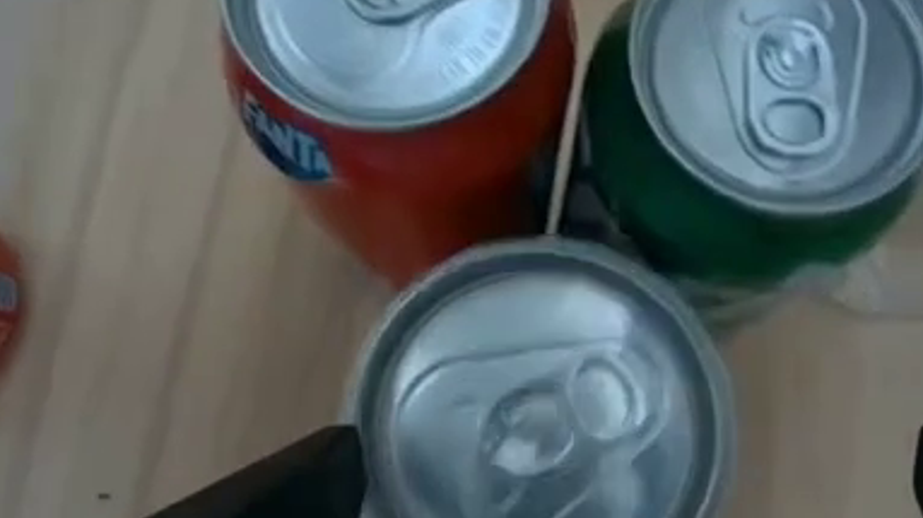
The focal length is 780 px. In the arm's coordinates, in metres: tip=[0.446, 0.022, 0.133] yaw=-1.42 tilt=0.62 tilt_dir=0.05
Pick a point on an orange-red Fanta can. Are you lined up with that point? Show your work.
Orange-red Fanta can: at (396, 66)
Spot straight below the gripper: (625, 468)
Gap right in the picture ≈ -0.036 m
Gap up in the picture ≈ 0.062 m
Picture right, in the arm's axes = (cos(yaw), sin(yaw)) = (cos(-1.42), sin(-1.42)) = (0.150, -0.989)
Picture up, in the arm's axes = (-sin(yaw), cos(yaw)) = (0.989, 0.150)
Move = gap right × picture right + gap up × picture up = -0.036 × (0.150, -0.989) + 0.062 × (0.989, 0.150) = (0.056, 0.045) m
Target = tip + move = (0.446, 0.022) + (0.056, 0.045) = (0.502, 0.067) m
Length of the move = √(0.056² + 0.045²) = 0.072 m
Lined up (within 0.02 m)? 0.072 ≥ 0.02, so no
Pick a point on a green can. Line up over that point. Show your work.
Green can: at (784, 104)
Spot straight below the gripper: (625, 468)
Gap right in the picture ≈ 0.026 m
Gap up in the picture ≈ 0.057 m
Picture right, in the arm's axes = (cos(yaw), sin(yaw)) = (cos(-1.42), sin(-1.42)) = (0.150, -0.989)
Picture up, in the arm's axes = (-sin(yaw), cos(yaw)) = (0.989, 0.150)
Move = gap right × picture right + gap up × picture up = 0.026 × (0.150, -0.989) + 0.057 × (0.989, 0.150) = (0.060, -0.017) m
Target = tip + move = (0.446, 0.022) + (0.060, -0.017) = (0.506, 0.005) m
Length of the move = √(0.060² + (-0.017)²) = 0.062 m
Already lined up (within 0.02 m)? 0.062 ≥ 0.02, so no
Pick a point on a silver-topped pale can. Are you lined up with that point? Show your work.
Silver-topped pale can: at (543, 430)
Spot straight below the gripper: (625, 468)
Gap right in the picture ≈ -0.012 m
Gap up in the picture ≈ 0.005 m
Picture right, in the arm's axes = (cos(yaw), sin(yaw)) = (cos(-1.42), sin(-1.42)) = (0.150, -0.989)
Picture up, in the arm's axes = (-sin(yaw), cos(yaw)) = (0.989, 0.150)
Move = gap right × picture right + gap up × picture up = -0.012 × (0.150, -0.989) + 0.005 × (0.989, 0.150) = (0.003, 0.013) m
Target = tip + move = (0.446, 0.022) + (0.003, 0.013) = (0.449, 0.035) m
Length of the move = √(0.003² + 0.013²) = 0.013 m
Lined up (within 0.02 m)? 0.013 < 0.02, so yes
